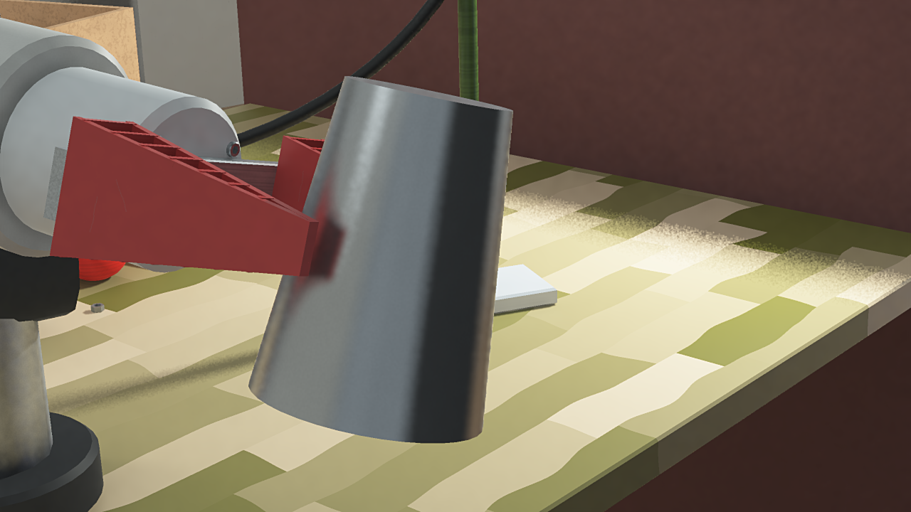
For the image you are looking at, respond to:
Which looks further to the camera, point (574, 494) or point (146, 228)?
point (574, 494)

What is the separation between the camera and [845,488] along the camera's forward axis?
1516mm

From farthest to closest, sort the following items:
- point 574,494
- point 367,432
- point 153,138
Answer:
point 574,494 → point 153,138 → point 367,432

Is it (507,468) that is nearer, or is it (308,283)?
(308,283)

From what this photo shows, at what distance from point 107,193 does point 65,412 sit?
70.3 cm

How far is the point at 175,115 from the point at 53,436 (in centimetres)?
55.7

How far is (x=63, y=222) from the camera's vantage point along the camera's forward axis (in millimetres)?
399

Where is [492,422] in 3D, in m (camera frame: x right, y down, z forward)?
(0.026, 0.116, 1.026)

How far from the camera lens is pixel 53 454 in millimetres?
917

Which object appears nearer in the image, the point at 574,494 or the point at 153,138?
the point at 153,138

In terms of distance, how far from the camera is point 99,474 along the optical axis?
930 mm

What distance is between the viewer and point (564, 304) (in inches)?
48.76

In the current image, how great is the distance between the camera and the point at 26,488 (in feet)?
2.872

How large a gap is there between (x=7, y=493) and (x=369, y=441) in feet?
0.805

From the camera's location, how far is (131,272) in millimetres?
1342

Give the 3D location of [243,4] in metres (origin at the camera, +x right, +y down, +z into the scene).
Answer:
(-0.277, -0.329, 1.928)

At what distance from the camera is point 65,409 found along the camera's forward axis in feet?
3.489

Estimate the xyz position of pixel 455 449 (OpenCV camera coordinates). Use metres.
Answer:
(0.000, 0.130, 0.987)

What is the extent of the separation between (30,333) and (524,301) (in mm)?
461

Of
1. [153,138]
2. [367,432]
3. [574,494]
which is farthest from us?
[574,494]

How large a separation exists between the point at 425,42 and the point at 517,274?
0.548 metres

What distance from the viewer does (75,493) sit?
2.942ft

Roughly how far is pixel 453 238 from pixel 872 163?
43.06 inches
